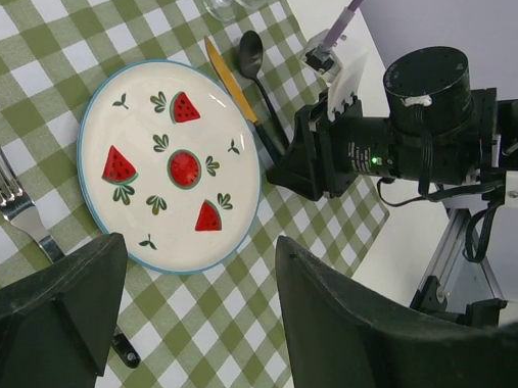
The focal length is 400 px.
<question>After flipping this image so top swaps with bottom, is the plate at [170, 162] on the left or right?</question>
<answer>Left</answer>
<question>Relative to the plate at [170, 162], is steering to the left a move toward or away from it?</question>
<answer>Toward</answer>
